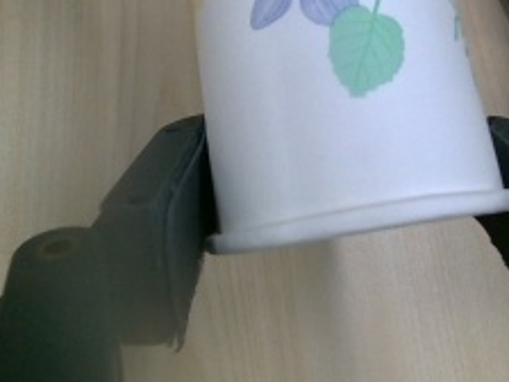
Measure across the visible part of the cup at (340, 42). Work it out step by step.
Physical size ≈ 3.8 cm
Endpoints: (198, 52), (457, 34)
Size in the image = sqrt((457 - 198)^2 + (52 - 34)^2) = 260 px
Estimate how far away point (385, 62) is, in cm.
6.3
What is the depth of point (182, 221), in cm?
6.6
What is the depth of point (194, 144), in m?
0.08
